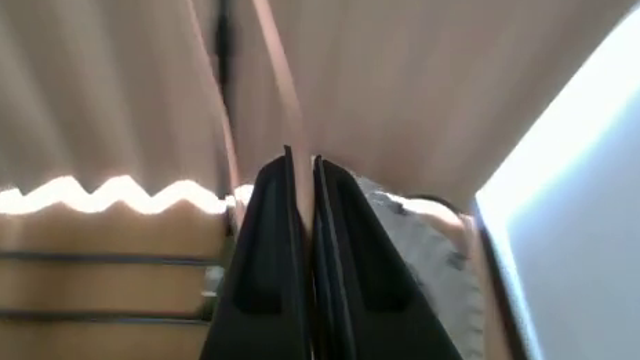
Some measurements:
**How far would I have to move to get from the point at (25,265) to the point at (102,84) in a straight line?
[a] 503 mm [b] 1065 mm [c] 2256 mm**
a

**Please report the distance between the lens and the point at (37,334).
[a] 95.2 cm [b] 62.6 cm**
a

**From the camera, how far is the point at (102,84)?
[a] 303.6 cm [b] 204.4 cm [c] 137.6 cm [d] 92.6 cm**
d

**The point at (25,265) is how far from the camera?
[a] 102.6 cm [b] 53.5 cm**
a

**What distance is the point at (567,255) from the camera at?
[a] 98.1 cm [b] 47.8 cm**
a

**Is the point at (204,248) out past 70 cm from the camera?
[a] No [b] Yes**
b

